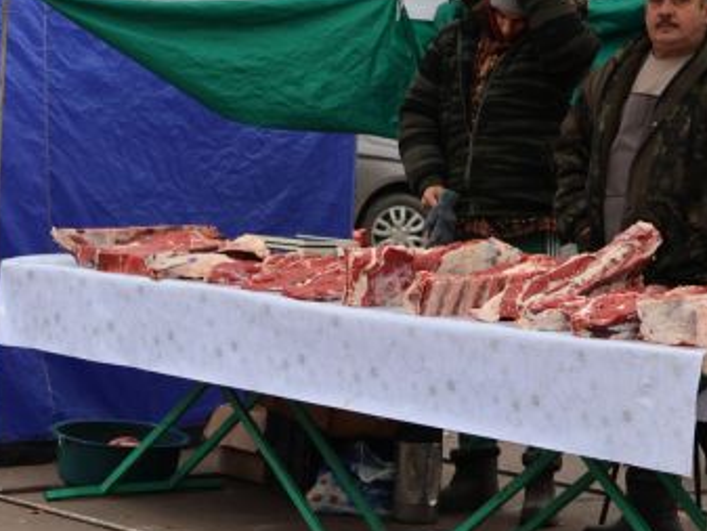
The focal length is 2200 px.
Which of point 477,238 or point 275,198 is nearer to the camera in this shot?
point 477,238

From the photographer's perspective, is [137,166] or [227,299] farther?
[137,166]

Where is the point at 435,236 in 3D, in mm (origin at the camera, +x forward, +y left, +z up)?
(8560, -315, 113)

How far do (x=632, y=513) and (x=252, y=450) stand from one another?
2703 mm

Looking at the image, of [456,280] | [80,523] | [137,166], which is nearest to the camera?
[456,280]

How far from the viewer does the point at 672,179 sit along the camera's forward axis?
23.8ft

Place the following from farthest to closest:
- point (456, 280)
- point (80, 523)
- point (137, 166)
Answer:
point (137, 166)
point (80, 523)
point (456, 280)

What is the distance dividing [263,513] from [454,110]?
1764 mm

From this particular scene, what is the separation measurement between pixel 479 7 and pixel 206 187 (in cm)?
220

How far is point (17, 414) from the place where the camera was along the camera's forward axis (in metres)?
9.55

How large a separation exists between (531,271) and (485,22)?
66.3 inches

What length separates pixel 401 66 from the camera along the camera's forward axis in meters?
9.80

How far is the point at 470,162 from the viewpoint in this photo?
8.42 meters

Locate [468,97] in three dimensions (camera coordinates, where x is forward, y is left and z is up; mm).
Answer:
(8531, -442, 645)

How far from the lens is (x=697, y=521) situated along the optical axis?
675 centimetres

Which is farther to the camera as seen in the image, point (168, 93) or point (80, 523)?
point (168, 93)

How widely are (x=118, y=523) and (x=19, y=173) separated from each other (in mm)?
1884

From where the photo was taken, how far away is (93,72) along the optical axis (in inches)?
386

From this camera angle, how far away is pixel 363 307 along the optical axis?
7248mm

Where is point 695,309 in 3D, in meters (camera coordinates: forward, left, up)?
(6.30, -0.96, -0.13)

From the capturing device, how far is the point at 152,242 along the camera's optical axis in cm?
877

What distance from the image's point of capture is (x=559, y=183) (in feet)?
25.5

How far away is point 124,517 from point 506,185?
1.95 m
